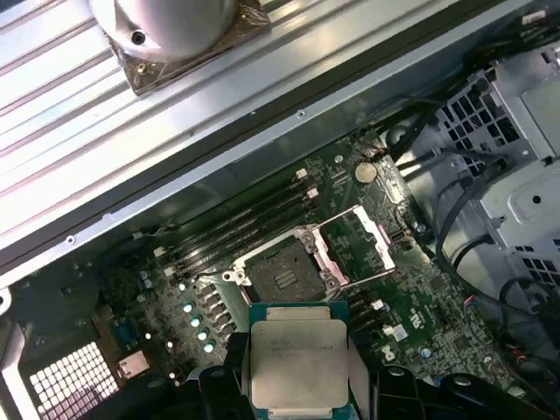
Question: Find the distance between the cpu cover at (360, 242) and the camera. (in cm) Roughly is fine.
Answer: About 33 centimetres.

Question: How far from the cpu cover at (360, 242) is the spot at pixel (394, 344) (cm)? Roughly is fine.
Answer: About 10 centimetres.

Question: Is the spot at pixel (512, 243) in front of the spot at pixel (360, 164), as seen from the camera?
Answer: Yes.

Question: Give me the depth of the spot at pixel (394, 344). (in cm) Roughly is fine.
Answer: About 32 centimetres.

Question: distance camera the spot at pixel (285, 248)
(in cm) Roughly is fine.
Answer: About 32 centimetres.

